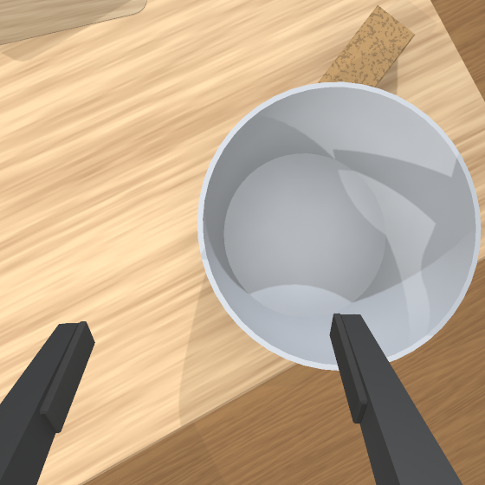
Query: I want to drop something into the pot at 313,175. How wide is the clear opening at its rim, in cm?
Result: 11.7 cm.
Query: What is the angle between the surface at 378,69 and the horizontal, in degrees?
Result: 0 deg.
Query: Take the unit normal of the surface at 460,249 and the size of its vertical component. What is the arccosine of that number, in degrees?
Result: 86 deg.
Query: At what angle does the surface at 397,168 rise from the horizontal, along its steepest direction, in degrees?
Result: 80 deg.
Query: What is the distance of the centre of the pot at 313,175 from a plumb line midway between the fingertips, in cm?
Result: 6.5 cm.
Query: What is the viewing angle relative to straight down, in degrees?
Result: 5 deg.
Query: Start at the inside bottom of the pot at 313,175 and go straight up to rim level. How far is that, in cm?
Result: 6.3 cm.
